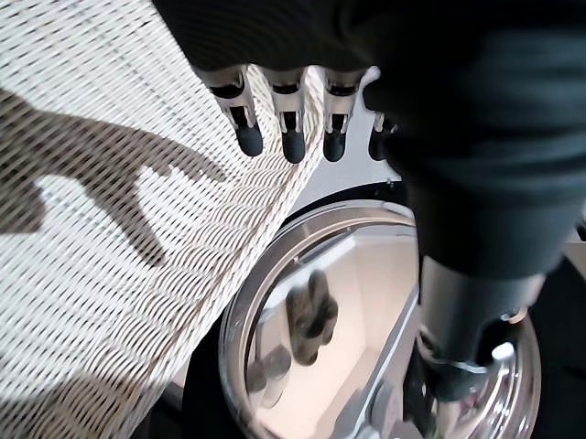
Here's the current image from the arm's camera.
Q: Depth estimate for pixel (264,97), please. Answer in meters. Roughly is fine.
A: About 0.27 meters
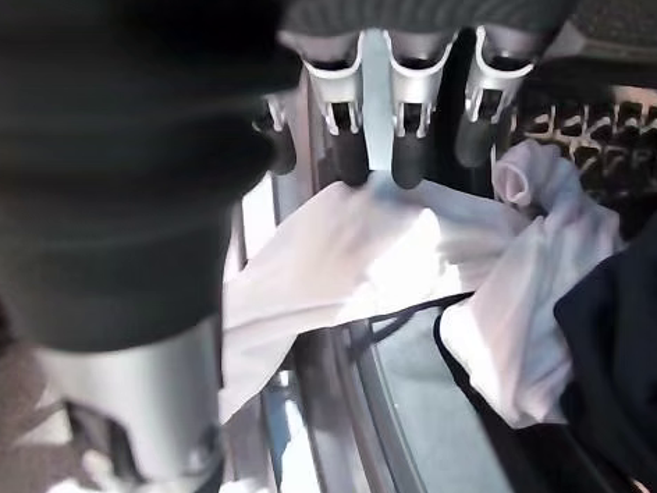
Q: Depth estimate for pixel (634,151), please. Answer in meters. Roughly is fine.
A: About 0.39 meters
